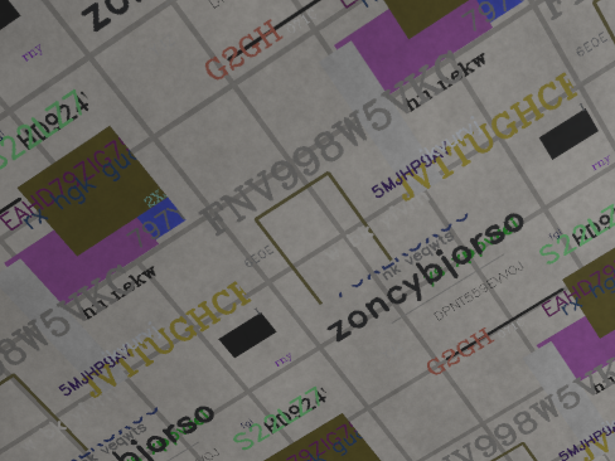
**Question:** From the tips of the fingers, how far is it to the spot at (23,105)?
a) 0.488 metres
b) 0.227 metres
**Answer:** b) 0.227 metres

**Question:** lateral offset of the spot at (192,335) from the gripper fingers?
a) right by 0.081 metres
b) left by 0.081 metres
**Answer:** b) left by 0.081 metres

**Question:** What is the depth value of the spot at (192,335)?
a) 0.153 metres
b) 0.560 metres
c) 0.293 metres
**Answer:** c) 0.293 metres

